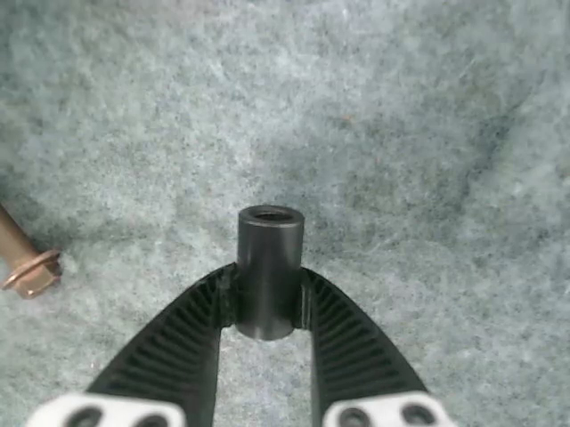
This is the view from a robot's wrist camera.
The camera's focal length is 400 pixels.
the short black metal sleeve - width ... 1.8 centimeters
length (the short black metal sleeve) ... 3.9 centimeters
